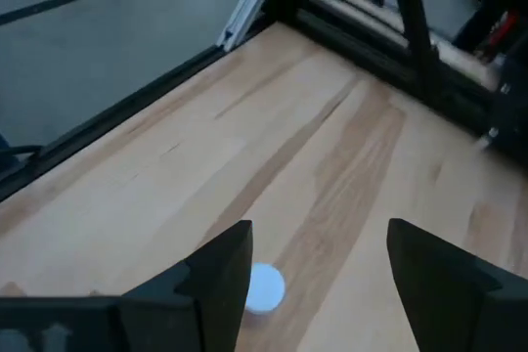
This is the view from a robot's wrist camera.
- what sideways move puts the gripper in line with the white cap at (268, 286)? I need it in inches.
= 0.7 left
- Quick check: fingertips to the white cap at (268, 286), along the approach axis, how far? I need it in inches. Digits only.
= 1.8
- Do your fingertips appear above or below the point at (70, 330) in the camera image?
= above
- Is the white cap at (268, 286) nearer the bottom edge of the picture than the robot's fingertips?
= yes
